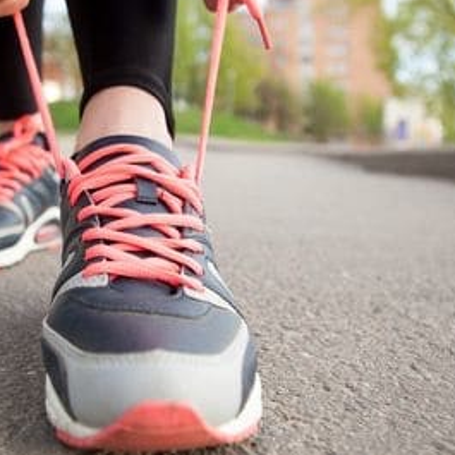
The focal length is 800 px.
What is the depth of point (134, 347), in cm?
33.0
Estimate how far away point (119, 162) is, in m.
0.418
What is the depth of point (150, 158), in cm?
42.1
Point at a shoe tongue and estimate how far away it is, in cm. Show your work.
Location: (138, 203)
Opposite edges: (126, 136), (150, 292)
Size in the image = √((150 − 126)² + (292 − 136)²) = 158 px
Real size ≈ 8.0 cm
Depth = focal length × real size ÷ size in the image = 800 × 8.0 ÷ 158 = 40.5 cm
